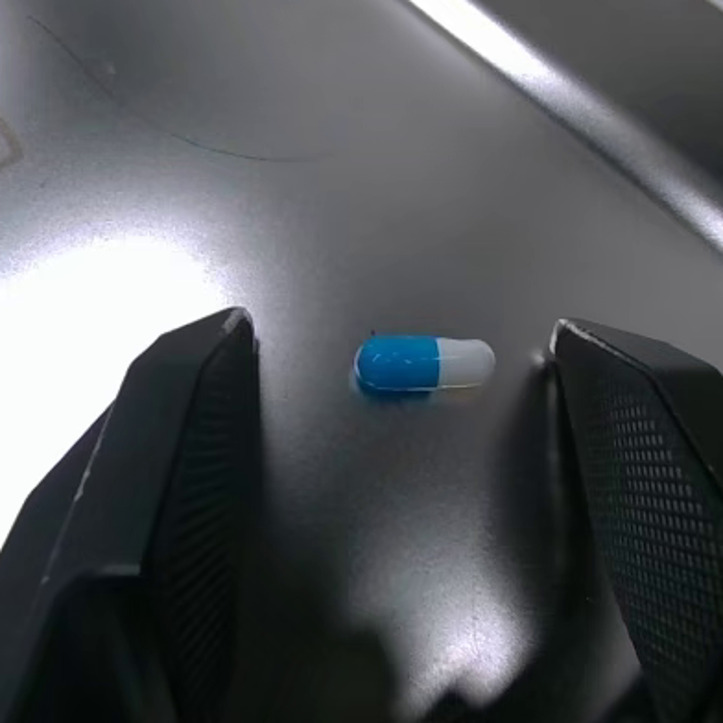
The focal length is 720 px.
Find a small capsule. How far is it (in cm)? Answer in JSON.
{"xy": [395, 364], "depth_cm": 9.9}
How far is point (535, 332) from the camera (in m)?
0.108
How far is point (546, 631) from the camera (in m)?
0.090
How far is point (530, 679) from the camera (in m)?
0.088
